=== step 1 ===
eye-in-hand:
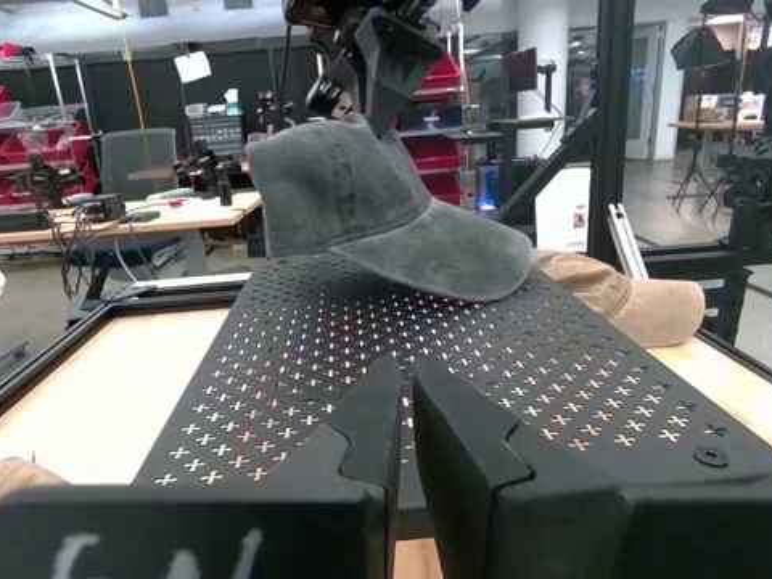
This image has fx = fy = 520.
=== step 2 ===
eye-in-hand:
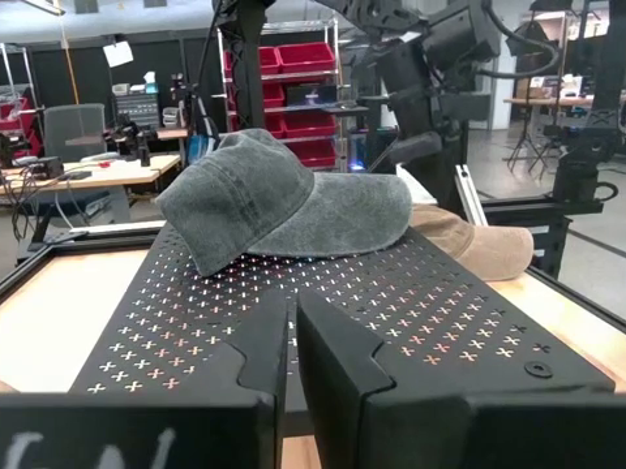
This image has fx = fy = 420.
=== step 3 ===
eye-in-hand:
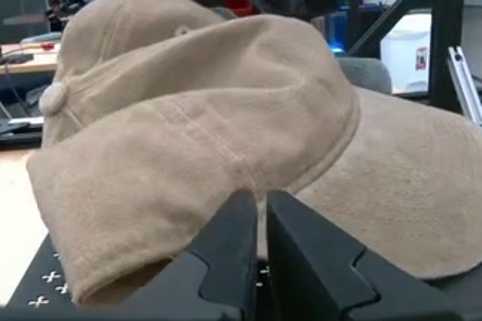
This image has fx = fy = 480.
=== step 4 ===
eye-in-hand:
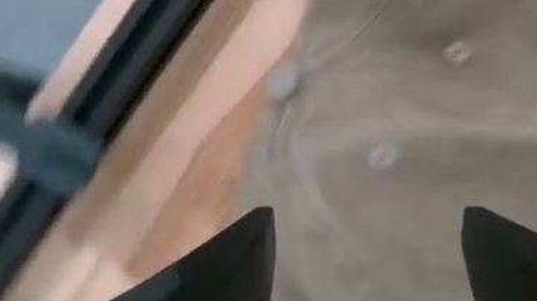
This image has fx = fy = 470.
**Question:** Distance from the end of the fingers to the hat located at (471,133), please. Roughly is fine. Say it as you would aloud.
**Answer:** fifty-nine millimetres

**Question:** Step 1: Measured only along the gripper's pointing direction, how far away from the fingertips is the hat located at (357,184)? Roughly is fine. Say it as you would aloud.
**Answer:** two hundred fourteen millimetres

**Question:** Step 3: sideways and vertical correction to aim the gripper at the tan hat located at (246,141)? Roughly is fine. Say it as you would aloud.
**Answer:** two millimetres left / one millimetre up

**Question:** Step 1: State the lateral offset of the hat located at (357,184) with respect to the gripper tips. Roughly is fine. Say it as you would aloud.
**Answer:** thirteen millimetres left

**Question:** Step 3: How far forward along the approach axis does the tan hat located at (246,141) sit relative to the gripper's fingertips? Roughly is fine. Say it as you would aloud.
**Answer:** forty-four millimetres

